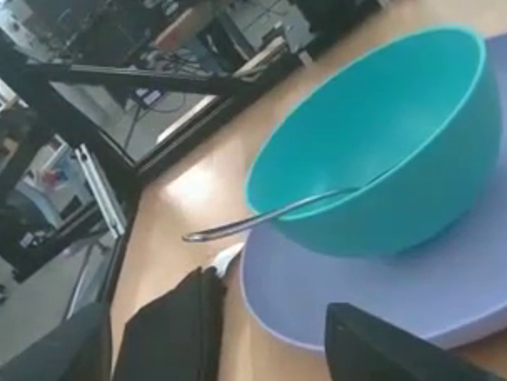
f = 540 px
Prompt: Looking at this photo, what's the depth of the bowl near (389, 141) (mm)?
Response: About 356 mm.

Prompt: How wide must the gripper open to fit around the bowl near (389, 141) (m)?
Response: Close to 0.122 m.

